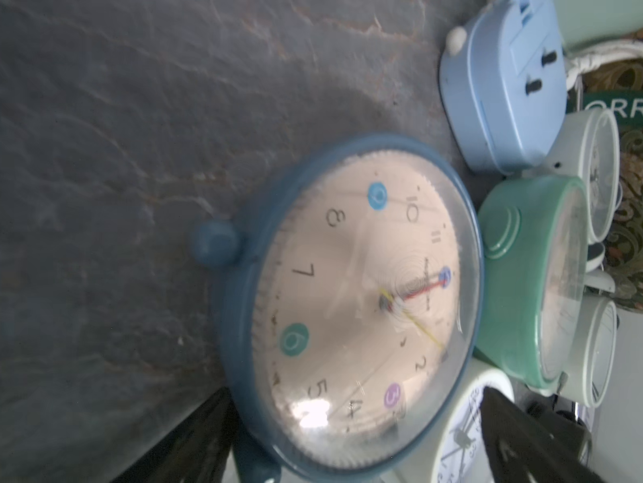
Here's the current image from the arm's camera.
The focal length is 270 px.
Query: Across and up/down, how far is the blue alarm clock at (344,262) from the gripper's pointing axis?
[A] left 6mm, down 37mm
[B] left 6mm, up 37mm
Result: B
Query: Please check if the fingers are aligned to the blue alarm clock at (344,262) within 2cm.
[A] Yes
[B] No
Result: B
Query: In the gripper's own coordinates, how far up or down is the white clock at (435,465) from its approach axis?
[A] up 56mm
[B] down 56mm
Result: B
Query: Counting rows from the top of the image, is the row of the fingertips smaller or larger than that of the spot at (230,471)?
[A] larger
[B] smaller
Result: B
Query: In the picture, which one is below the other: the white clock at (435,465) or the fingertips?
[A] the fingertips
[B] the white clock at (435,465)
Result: B
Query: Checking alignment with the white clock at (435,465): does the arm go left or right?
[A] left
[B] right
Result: B
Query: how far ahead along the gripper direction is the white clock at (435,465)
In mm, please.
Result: 7mm
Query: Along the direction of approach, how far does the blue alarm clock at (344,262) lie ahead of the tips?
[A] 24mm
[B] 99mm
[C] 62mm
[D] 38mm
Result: A
